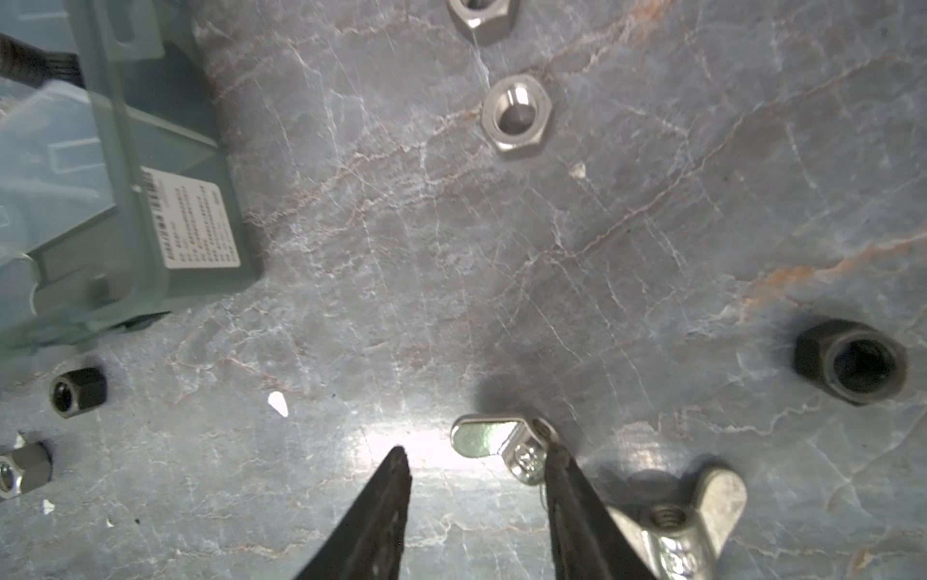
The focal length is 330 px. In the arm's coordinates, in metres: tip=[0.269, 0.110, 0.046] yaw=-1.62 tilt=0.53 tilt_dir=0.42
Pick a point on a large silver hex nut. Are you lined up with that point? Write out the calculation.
Large silver hex nut: at (848, 357)
Spot straight below the gripper: (489, 427)
Offset right in the picture ≈ 0.110 m
Offset up in the picture ≈ 0.027 m
Picture right, in the arm's axes = (cos(yaw), sin(yaw)) = (cos(-1.62), sin(-1.62)) = (-0.049, -0.999)
Picture up, in the arm's axes = (-sin(yaw), cos(yaw)) = (0.999, -0.049)
Move = offset right · picture right + offset up · picture up = 0.110 · (-0.049, -0.999) + 0.027 · (0.999, -0.049) = (0.022, -0.111) m
Goal = tip + move = (0.269, 0.110) + (0.022, -0.111) = (0.291, -0.001) m
Length of the move = √(0.022² + (-0.111)²) = 0.113 m
Lined up (within 0.02 m)? 0.113 ≥ 0.02, so no
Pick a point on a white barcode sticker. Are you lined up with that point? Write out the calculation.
White barcode sticker: at (185, 200)
Spot straight below the gripper: (489, 427)
Offset right in the picture ≈ -0.113 m
Offset up in the picture ≈ 0.080 m
Picture right, in the arm's axes = (cos(yaw), sin(yaw)) = (cos(-1.62), sin(-1.62)) = (-0.049, -0.999)
Picture up, in the arm's axes = (-sin(yaw), cos(yaw)) = (0.999, -0.049)
Move = offset right · picture right + offset up · picture up = -0.113 · (-0.049, -0.999) + 0.080 · (0.999, -0.049) = (0.085, 0.109) m
Goal = tip + move = (0.269, 0.110) + (0.085, 0.109) = (0.354, 0.219) m
Length of the move = √(0.085² + 0.109²) = 0.138 m
Lined up (within 0.02 m)? 0.138 ≥ 0.02, so no
